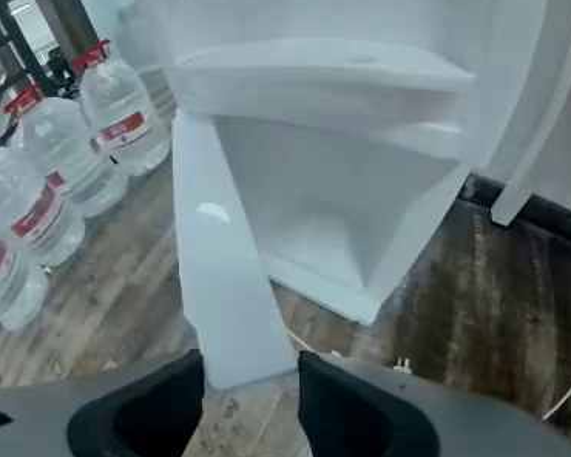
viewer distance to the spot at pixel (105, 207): 74.3 cm
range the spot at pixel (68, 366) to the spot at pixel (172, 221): 53.2 cm
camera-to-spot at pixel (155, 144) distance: 83.6 cm
